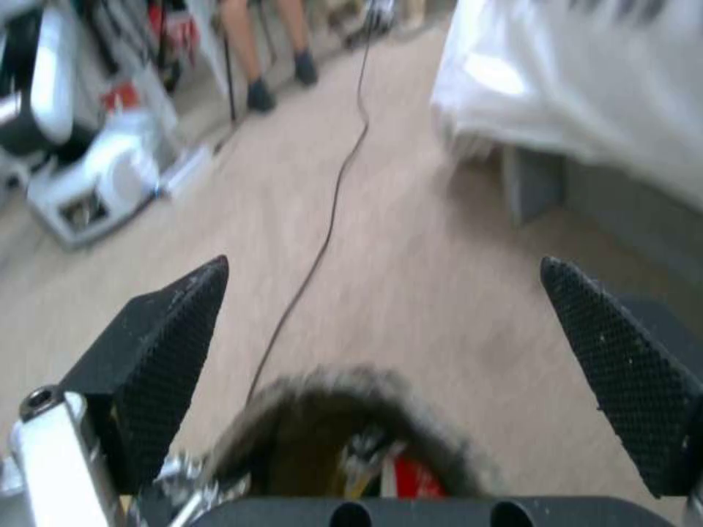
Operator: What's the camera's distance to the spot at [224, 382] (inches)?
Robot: 25.6 inches
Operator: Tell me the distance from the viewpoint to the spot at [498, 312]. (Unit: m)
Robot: 0.539 meters
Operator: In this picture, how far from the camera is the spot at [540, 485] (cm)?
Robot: 40.7 centimeters
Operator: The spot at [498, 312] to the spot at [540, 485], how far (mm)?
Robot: 189 millimeters
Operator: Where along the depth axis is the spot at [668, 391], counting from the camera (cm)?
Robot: 7.4 centimeters
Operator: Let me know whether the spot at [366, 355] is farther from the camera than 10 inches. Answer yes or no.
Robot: Yes
